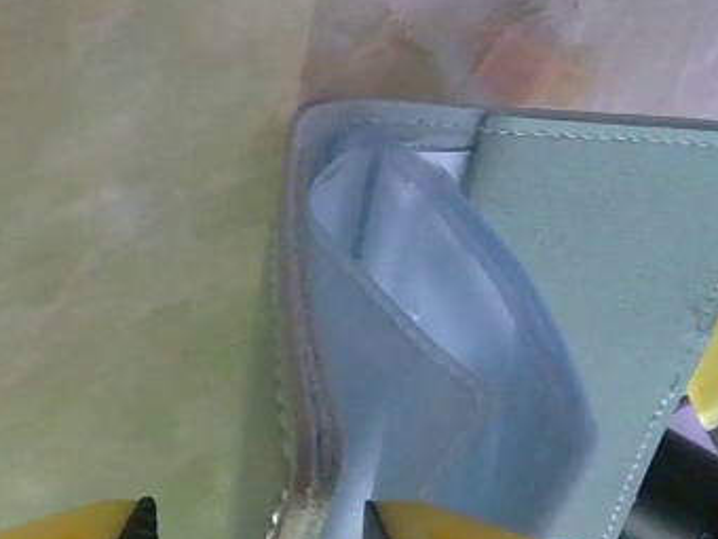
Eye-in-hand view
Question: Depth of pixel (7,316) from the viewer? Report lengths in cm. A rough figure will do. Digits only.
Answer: 9

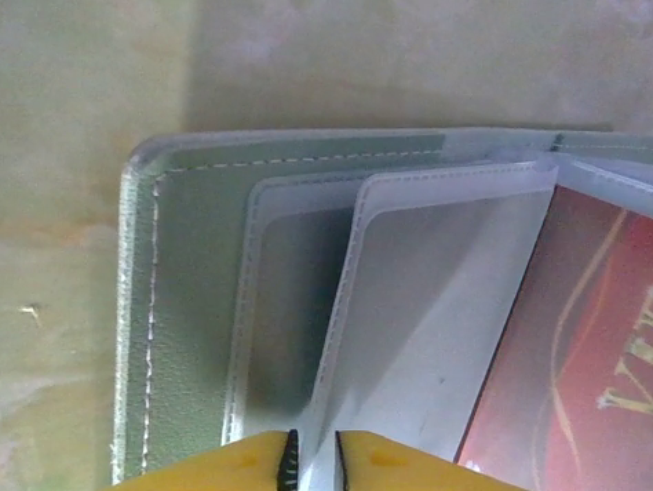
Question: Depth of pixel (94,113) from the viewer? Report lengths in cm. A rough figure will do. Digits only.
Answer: 6

